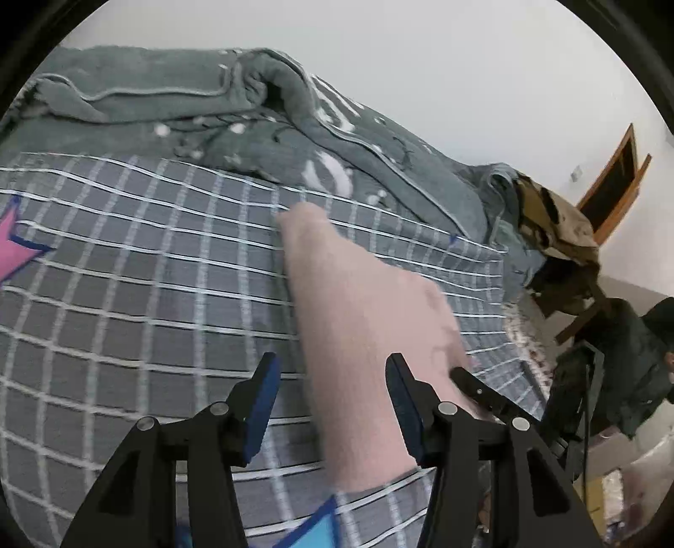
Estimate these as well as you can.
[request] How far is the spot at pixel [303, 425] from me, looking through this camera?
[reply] 0.176 m
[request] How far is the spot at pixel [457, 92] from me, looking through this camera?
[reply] 0.581 m
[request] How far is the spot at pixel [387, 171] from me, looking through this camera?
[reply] 0.417 m
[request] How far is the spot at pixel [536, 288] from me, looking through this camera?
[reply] 0.764 m
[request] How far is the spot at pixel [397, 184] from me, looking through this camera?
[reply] 0.431 m
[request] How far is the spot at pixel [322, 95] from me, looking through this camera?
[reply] 0.406 m
